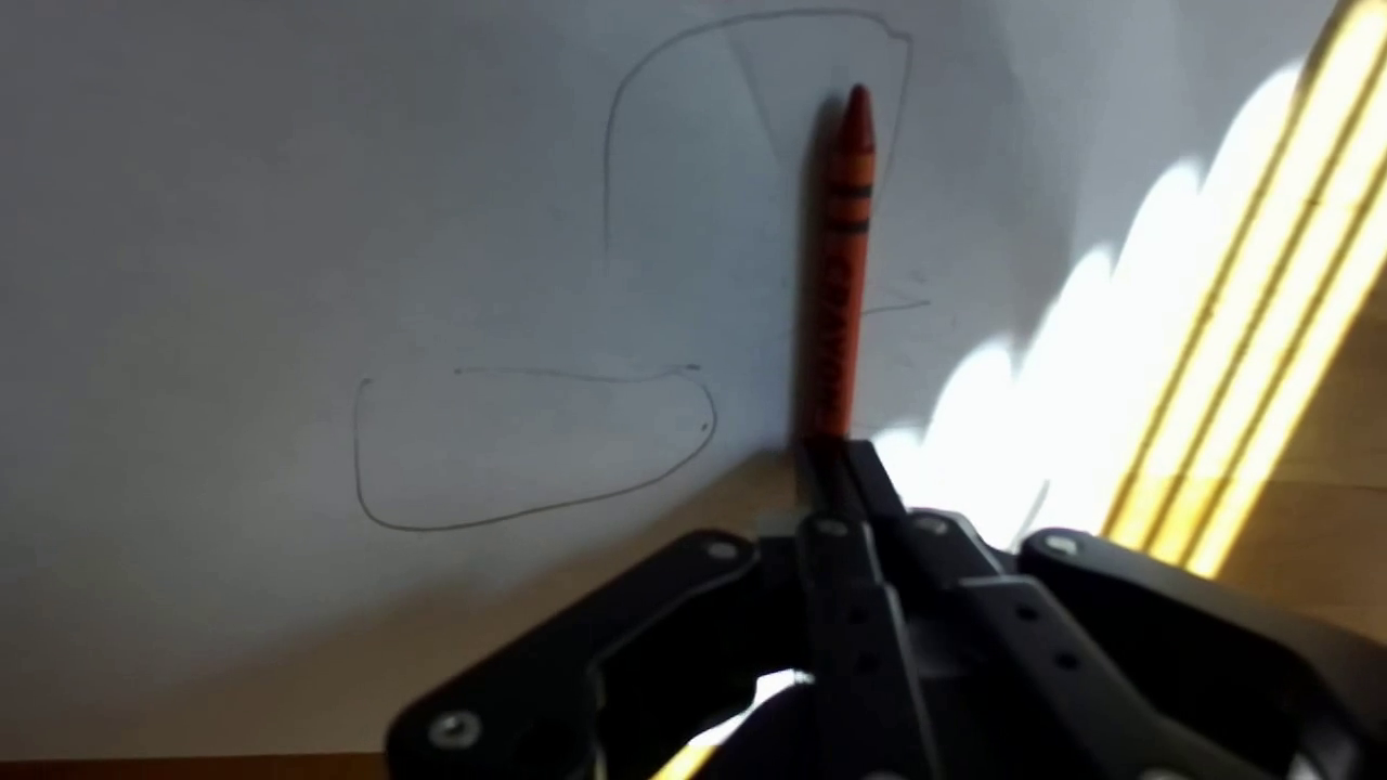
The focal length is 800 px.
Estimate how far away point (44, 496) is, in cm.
14.0
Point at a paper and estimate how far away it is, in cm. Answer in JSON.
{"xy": [402, 229], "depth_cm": 13.4}
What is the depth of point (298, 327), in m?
0.138
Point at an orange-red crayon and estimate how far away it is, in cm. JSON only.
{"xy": [854, 144], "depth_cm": 14.1}
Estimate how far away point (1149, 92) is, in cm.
15.5
